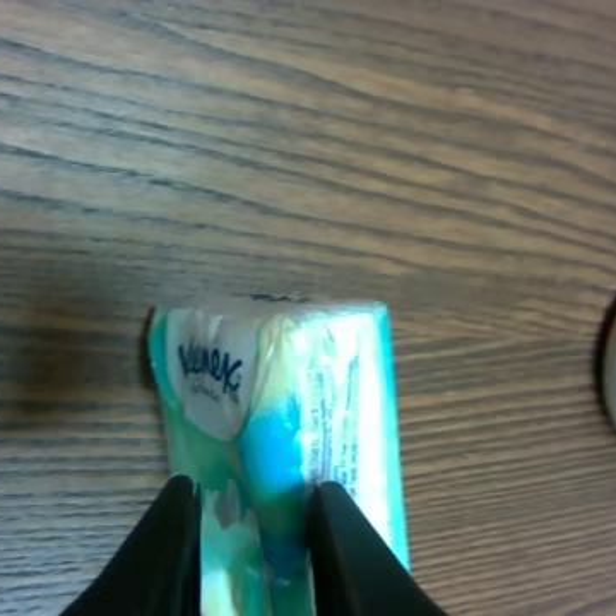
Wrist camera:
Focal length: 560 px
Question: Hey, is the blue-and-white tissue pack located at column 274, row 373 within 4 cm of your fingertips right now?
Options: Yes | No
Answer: Yes

